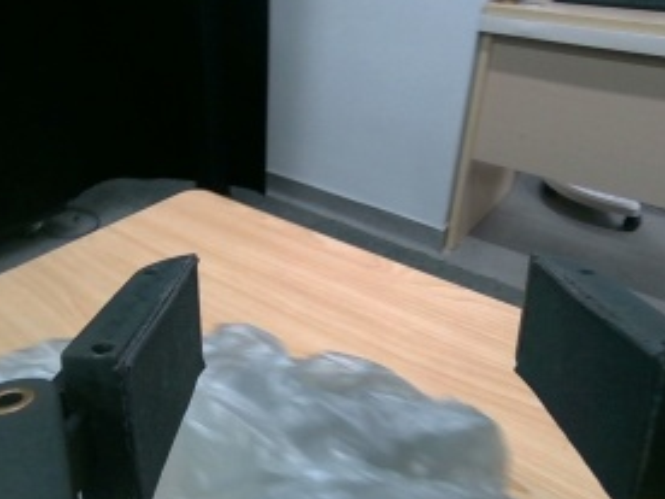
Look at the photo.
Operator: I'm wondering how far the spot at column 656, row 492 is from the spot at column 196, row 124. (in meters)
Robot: Approximately 1.65 metres.
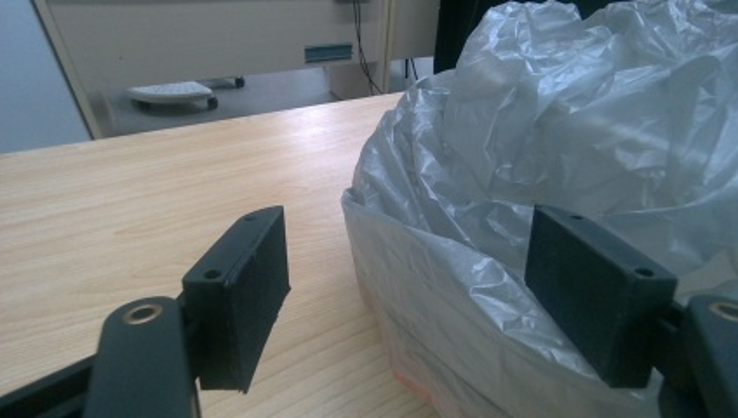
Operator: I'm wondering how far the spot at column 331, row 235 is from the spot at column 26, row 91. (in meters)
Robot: Approximately 1.30 metres.
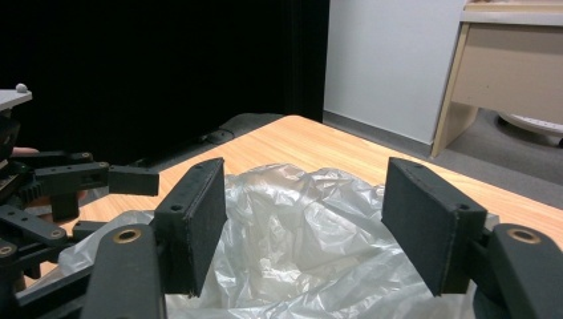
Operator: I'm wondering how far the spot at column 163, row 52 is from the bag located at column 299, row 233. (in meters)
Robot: Approximately 1.36 metres.
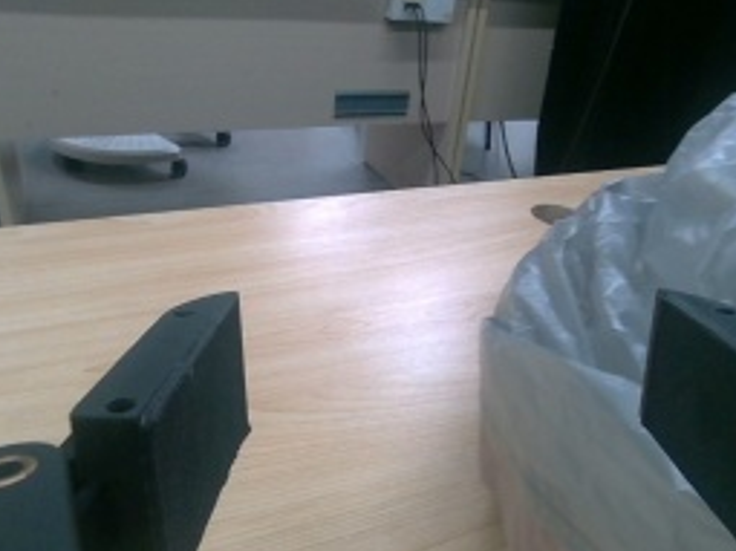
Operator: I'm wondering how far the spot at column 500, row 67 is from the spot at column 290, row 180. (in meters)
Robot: Approximately 0.73 metres.
